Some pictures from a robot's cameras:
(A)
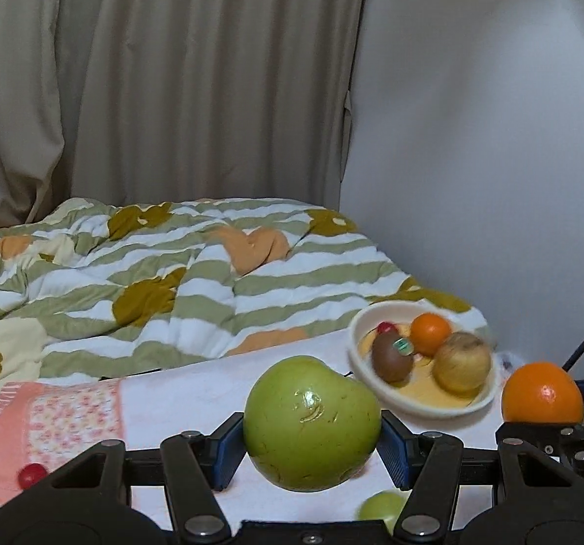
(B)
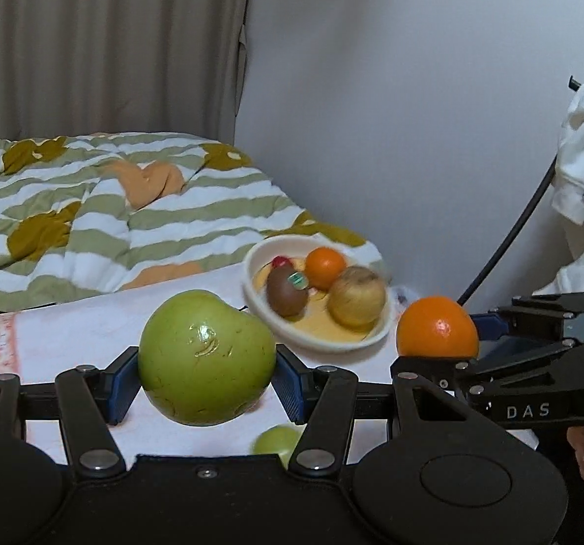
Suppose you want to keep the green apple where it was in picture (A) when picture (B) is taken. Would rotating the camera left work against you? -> no
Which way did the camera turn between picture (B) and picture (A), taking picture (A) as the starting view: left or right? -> right
